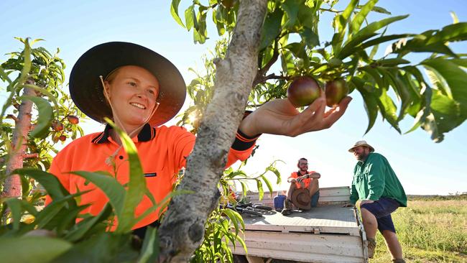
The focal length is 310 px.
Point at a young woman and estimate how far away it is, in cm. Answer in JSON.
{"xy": [144, 116], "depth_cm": 104.3}
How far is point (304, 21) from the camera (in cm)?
58.3
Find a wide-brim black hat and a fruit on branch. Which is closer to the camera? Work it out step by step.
Wide-brim black hat: at (114, 60), depth ≈ 111.3 cm
Fruit on branch: at (303, 91), depth ≈ 60.6 cm
Comparison: 60.6 < 111.3
Answer: fruit on branch
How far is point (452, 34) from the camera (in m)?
0.495
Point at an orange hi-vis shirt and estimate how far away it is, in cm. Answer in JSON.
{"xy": [152, 159], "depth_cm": 101.1}
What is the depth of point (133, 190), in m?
0.335
